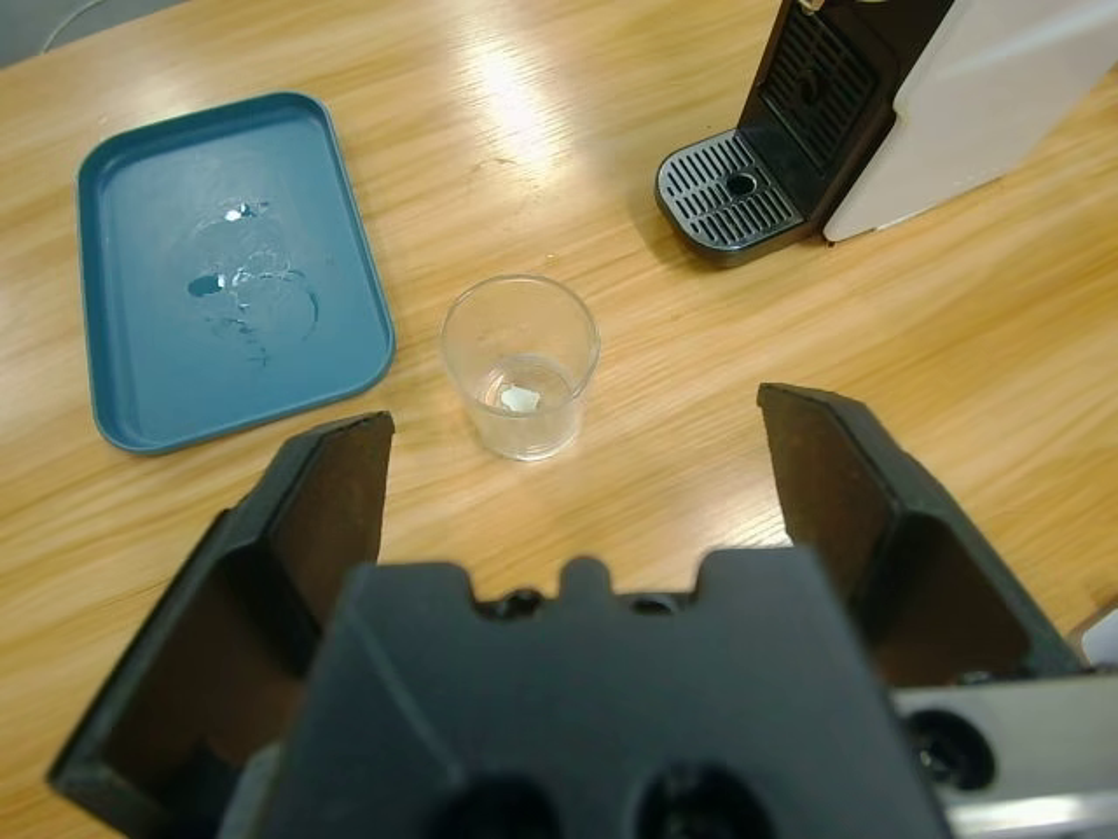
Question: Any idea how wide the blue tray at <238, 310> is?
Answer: About 17.1 cm.

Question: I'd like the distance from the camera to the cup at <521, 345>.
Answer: About 32.2 cm.

